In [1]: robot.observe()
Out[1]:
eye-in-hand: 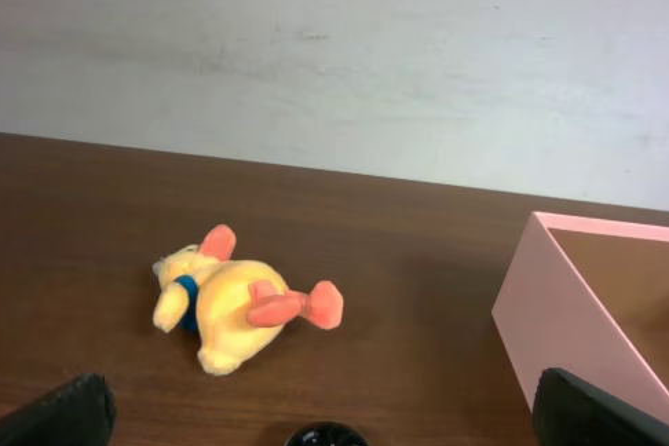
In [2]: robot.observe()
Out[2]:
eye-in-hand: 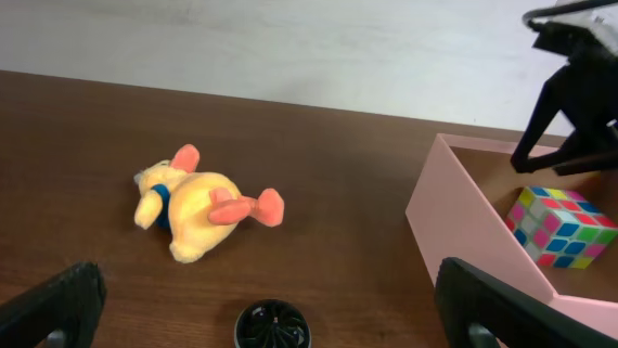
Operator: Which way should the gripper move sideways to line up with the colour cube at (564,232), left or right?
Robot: Right.
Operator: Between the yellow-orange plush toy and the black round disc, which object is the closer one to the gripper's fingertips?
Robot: The black round disc.
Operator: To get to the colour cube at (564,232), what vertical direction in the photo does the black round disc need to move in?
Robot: Up.
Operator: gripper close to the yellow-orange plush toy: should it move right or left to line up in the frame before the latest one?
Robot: Left.
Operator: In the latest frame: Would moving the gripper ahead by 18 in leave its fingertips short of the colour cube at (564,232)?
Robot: Nope.
